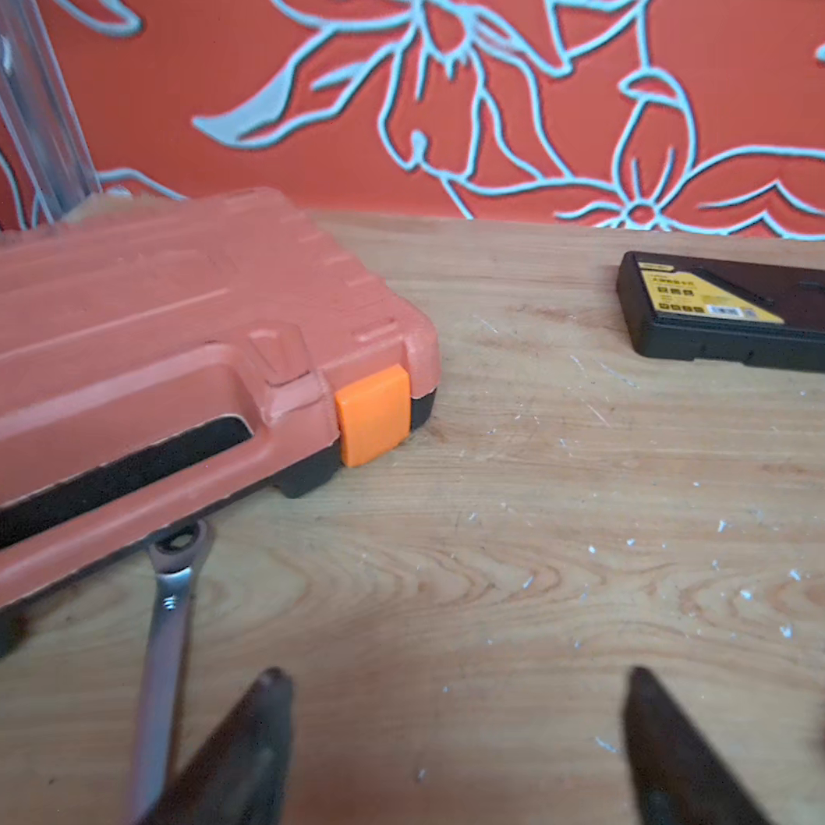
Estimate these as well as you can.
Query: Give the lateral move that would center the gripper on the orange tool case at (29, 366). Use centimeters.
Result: 15.7 cm to the left.
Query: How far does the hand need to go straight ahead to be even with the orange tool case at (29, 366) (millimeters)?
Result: Approximately 111 mm.
